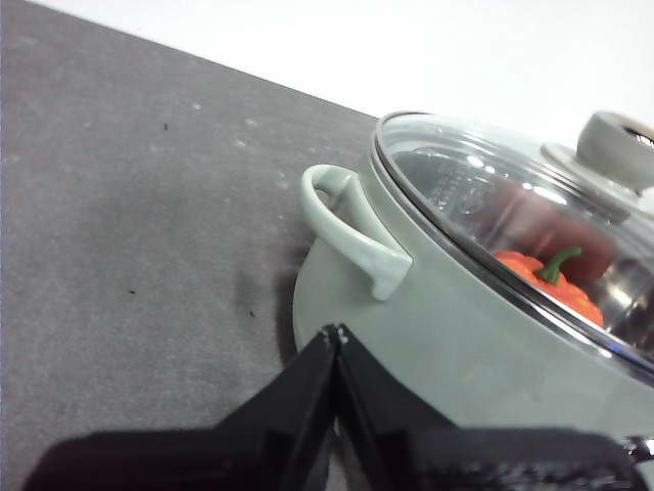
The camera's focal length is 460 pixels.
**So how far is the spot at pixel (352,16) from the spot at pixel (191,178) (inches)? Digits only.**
17.6

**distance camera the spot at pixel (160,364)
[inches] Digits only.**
9.8

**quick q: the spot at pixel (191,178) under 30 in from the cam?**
yes

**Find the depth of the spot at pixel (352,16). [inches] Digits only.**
28.0

